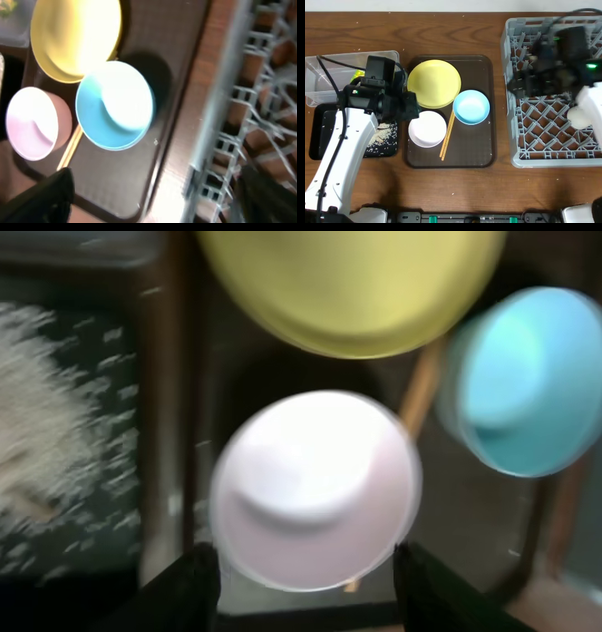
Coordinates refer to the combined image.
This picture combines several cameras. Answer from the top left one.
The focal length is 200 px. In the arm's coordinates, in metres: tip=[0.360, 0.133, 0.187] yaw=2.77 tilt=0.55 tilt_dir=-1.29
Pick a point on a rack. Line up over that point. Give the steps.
Rack: at (283, 93)
Spot straight below the gripper: (201, 136)
Offset right in the image ≈ 0.092 m
Offset up in the image ≈ 0.055 m
Image right, in the arm's axes = (cos(yaw), sin(yaw)) = (cos(2.77), sin(2.77)) = (-0.932, 0.363)
Image up, in the arm's axes = (-sin(yaw), cos(yaw)) = (-0.363, -0.932)
Move = offset right × image right + offset up × image up = 0.092 × (-0.932, 0.363) + 0.055 × (-0.363, -0.932) = (-0.106, -0.018) m
Goal = tip + move = (0.360, 0.133) + (-0.106, -0.018) = (0.254, 0.115) m
Distance to move = √((-0.106)² + (-0.018)²) = 0.108 m
Lined up to begin with (within 0.02 m)? 0.108 ≥ 0.02, so no
